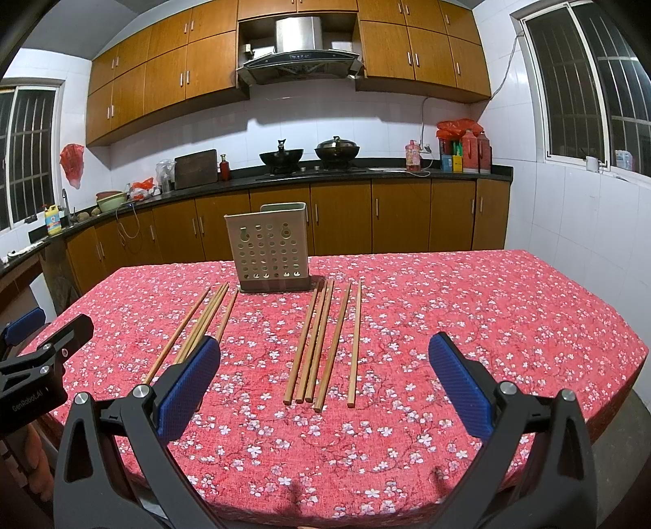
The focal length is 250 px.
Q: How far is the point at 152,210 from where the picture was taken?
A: 143.0 centimetres
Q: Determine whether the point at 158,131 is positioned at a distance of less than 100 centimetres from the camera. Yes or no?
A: no
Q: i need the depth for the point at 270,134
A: 182.1 centimetres
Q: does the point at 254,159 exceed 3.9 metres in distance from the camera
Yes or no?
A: no
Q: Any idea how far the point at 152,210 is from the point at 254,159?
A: 91.7 centimetres
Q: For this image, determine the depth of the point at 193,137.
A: 177.0 centimetres
